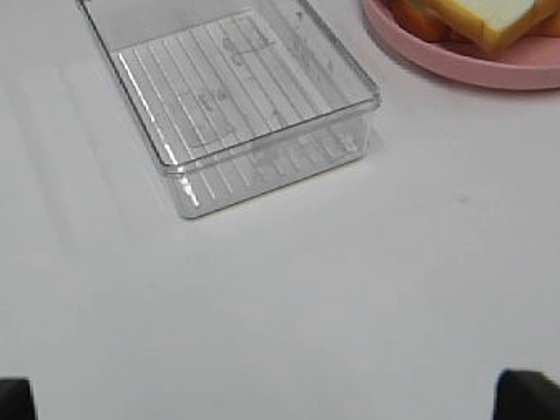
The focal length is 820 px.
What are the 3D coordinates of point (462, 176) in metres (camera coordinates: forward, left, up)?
(0.487, -0.108, 0.020)

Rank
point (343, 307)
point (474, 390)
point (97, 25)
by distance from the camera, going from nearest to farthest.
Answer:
point (474, 390)
point (343, 307)
point (97, 25)

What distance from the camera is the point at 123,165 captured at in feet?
1.66

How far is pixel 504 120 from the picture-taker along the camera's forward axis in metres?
0.52

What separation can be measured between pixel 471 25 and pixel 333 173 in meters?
0.13

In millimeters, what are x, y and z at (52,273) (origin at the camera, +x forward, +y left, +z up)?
(452, 126, -35)

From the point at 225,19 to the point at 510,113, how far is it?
0.712 ft

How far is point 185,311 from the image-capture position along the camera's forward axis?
1.415 ft

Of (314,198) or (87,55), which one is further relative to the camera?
(87,55)

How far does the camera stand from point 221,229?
18.41 inches

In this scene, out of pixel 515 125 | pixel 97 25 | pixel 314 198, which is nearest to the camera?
pixel 314 198

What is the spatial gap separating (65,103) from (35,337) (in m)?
0.18

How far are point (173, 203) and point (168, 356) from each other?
10.4cm

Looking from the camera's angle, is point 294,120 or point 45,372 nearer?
point 45,372

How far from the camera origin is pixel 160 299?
0.44 metres

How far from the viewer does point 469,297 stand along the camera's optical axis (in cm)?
42.9

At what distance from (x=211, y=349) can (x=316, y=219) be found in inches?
4.02

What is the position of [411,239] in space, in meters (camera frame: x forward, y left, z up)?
(0.457, -0.073, -0.017)

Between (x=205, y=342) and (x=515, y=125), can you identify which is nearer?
(x=205, y=342)

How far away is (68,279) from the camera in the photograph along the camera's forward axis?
1.471 ft

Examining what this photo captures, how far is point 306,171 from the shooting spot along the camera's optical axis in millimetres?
487

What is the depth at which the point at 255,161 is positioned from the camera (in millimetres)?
464

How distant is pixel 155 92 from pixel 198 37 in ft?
0.21
